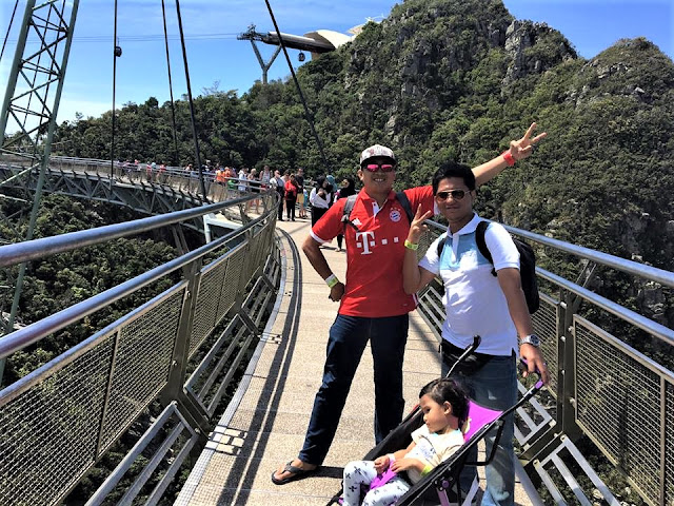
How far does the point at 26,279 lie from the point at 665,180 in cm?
5031

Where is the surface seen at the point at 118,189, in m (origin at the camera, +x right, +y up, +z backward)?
(-14.91, 4.35, -37.44)

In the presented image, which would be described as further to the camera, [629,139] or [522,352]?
[629,139]

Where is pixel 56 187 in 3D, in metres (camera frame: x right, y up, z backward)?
(-22.53, 5.28, -44.03)

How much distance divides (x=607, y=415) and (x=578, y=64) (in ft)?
260

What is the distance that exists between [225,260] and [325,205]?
288 inches

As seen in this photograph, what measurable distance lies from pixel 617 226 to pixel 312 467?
164 ft

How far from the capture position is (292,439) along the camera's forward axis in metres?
3.64

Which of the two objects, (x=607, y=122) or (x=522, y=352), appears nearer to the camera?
(x=522, y=352)

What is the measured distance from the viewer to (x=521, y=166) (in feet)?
183

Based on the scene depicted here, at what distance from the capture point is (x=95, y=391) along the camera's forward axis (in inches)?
84.7

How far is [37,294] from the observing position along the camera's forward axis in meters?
30.1

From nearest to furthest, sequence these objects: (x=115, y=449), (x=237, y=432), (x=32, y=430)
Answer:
(x=32, y=430), (x=237, y=432), (x=115, y=449)

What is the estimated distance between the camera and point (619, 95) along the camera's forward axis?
57.6m

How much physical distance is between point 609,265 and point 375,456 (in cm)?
132

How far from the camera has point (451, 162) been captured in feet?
7.97

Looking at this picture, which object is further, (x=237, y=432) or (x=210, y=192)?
(x=210, y=192)

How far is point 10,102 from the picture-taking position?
22.1 meters

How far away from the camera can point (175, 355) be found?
125 inches

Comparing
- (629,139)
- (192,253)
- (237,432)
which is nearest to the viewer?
(192,253)

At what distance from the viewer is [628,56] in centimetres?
6259

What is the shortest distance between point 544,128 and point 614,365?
6183 cm

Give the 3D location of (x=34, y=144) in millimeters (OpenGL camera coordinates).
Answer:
(-12773, 4554, -23141)
